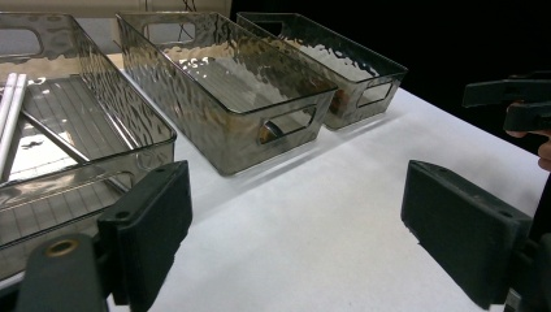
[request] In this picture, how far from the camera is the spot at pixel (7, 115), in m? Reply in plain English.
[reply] The camera sees the spot at pixel (7, 115) at a depth of 0.270 m.
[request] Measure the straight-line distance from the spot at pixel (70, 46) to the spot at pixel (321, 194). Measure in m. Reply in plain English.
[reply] The segment joining the spot at pixel (70, 46) and the spot at pixel (321, 194) has a length of 0.347 m.
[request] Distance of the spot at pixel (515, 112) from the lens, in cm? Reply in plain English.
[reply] The camera is separated from the spot at pixel (515, 112) by 23.5 cm.
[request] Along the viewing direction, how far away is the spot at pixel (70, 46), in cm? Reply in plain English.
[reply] The depth of the spot at pixel (70, 46) is 33.9 cm.
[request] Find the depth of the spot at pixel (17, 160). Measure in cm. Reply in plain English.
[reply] In camera coordinates, the spot at pixel (17, 160) has a depth of 24.3 cm.
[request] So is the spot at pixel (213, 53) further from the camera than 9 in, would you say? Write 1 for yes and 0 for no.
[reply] 1
